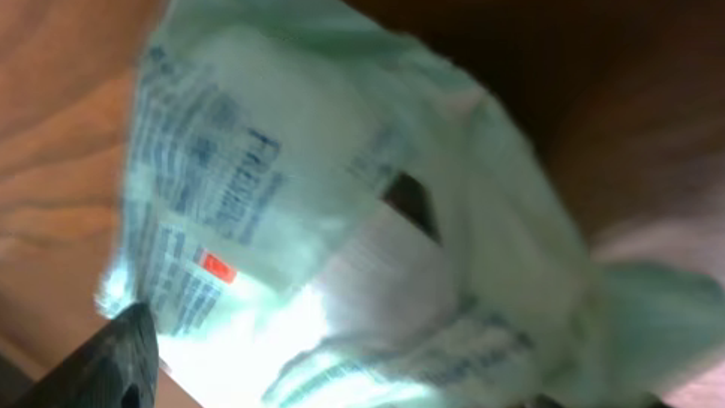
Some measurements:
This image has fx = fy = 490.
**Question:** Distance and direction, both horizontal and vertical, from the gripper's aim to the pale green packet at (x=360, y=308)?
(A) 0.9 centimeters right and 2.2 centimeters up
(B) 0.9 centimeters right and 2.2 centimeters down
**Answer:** A

